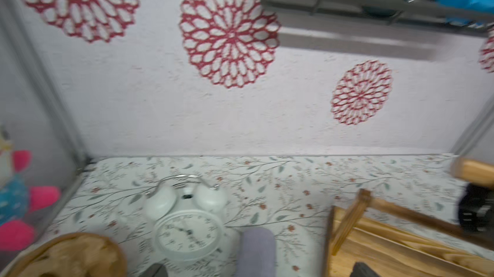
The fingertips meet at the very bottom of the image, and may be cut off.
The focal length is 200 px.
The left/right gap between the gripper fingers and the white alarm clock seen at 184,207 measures 11 centimeters to the left.
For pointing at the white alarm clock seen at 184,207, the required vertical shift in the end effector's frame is down.
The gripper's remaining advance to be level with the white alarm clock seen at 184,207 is 15 centimeters.
